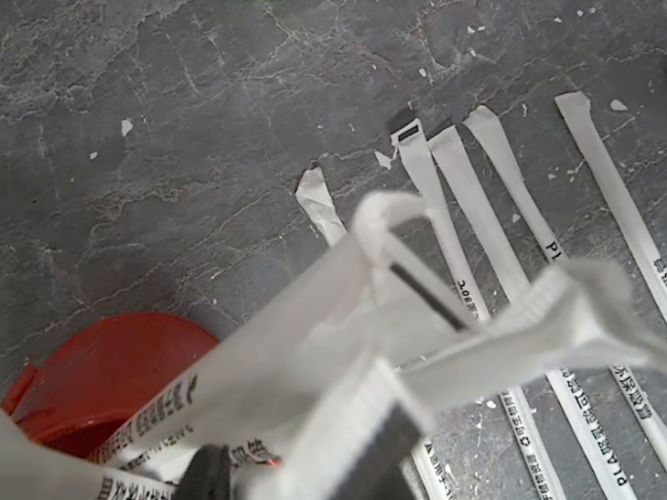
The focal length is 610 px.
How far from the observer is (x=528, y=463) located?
300 mm

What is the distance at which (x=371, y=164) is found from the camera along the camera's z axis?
0.271 meters

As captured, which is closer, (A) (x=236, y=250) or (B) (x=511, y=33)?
(A) (x=236, y=250)

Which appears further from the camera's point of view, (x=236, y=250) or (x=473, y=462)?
(x=473, y=462)

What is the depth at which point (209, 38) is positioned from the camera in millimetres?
246

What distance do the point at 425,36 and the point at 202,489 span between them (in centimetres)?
23.0

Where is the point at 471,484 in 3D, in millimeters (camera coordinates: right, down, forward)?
(59, 92, 294)

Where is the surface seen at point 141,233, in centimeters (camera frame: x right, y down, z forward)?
(-7.7, -0.7, 24.4)

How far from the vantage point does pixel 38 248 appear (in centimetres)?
23.4

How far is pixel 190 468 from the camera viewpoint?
92 millimetres

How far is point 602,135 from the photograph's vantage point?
30.4cm

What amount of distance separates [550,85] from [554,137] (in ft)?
0.077

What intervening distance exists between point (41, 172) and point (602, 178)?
9.92 inches

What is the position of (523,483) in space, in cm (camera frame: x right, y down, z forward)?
(8.3, 9.4, 30.2)

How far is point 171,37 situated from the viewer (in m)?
0.241

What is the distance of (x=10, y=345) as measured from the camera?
0.234 metres

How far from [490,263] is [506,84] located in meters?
0.078

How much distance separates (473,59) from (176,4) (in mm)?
137

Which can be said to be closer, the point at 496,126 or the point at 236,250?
the point at 236,250

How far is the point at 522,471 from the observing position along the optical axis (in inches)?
11.87
